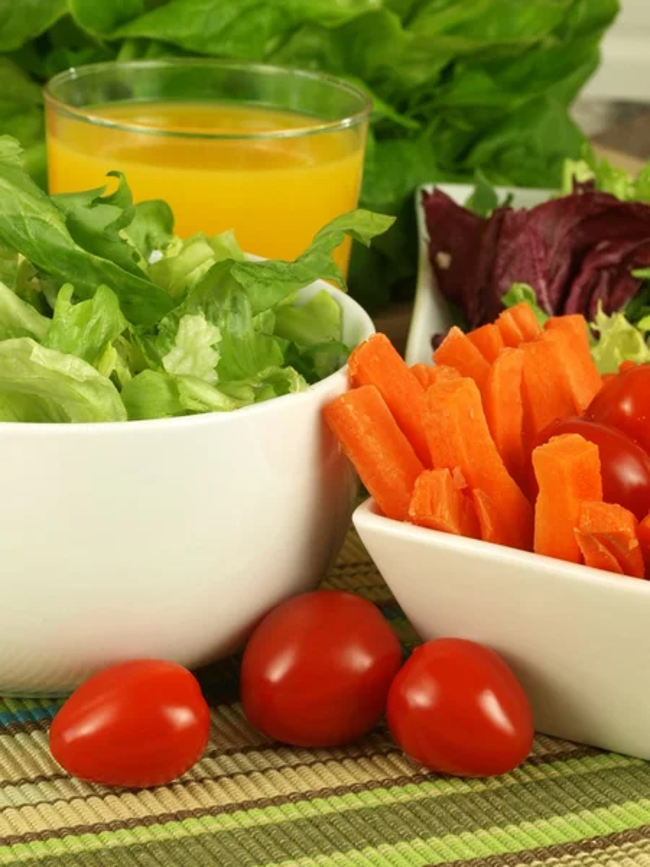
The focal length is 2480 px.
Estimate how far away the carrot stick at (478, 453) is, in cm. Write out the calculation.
Endpoints: (436, 380), (511, 547)
True size: about 3.7 cm
Size in pixels = sqrt((511 - 436)^2 + (547 - 380)^2) = 183 px
Distance from the camera = focal length * true size / size in pixels = 2480 * 3.7 / 183 = 50.1 cm
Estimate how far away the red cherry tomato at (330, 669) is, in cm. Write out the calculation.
Endpoints: (241, 667), (401, 667)
True size: about 3.2 cm
Size in pixels = 401 - 241 = 160 px
Distance from the camera = focal length * true size / size in pixels = 2480 * 3.2 / 160 = 49.6 cm
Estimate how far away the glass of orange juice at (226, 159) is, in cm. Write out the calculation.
Endpoints: (46, 135), (362, 174)
True size: about 8.5 cm
Size in pixels = sqrt((362 - 46)^2 + (174 - 135)^2) = 318 px
Distance from the camera = focal length * true size / size in pixels = 2480 * 8.5 / 318 = 66.3 cm
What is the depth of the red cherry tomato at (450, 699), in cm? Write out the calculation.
Endpoints: (385, 709), (531, 710)
True size: about 2.9 cm
Size in pixels = sqrt((531 - 385)^2 + (710 - 709)^2) = 146 px
Distance from the camera = focal length * true size / size in pixels = 2480 * 2.9 / 146 = 49.3 cm
